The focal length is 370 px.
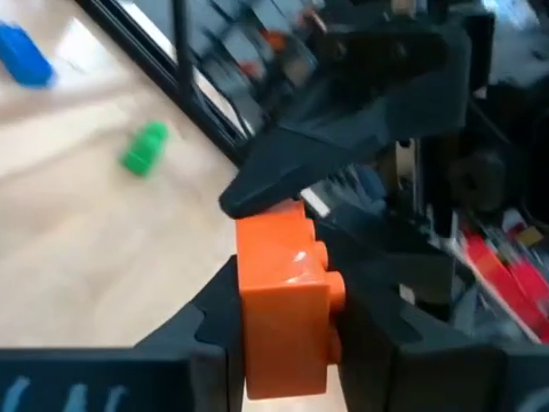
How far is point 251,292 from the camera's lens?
0.262 feet

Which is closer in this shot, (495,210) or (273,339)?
(273,339)

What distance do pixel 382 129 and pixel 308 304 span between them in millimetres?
65

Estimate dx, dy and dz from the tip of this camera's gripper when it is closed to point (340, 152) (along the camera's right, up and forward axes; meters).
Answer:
(0.018, 0.036, 0.008)

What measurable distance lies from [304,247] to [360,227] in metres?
0.07

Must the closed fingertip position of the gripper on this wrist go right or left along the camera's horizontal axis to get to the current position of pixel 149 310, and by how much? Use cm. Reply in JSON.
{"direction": "left", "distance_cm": 10.3}

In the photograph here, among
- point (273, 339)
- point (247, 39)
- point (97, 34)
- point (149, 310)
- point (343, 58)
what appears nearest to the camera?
point (273, 339)

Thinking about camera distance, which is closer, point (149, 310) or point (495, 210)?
point (495, 210)

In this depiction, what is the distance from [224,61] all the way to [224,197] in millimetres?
2991

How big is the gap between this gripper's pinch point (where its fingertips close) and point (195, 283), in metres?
0.26

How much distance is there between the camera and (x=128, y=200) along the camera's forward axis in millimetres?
350

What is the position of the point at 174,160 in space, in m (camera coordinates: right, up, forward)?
(-0.126, 0.057, 0.456)

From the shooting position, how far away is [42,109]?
33.7 centimetres

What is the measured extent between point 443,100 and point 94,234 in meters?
0.27

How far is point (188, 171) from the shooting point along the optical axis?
1.531 feet

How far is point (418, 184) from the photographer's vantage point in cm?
15.4

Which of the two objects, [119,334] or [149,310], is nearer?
[119,334]

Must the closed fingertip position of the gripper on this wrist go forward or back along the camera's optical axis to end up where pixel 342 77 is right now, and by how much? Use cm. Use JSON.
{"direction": "forward", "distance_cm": 2.5}

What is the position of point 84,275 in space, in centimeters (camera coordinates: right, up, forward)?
(-14.2, -5.2, 26.5)

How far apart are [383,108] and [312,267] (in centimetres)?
5.9

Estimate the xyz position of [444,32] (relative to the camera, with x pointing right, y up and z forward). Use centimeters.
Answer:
(4.7, 4.8, 10.6)

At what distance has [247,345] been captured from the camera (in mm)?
83

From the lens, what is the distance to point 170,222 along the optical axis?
37.8 centimetres

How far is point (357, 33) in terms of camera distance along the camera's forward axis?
0.12 meters

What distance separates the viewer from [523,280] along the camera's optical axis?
2.49 metres

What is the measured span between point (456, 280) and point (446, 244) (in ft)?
0.06

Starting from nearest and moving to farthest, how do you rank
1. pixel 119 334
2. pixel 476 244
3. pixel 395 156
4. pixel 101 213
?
pixel 395 156
pixel 119 334
pixel 101 213
pixel 476 244
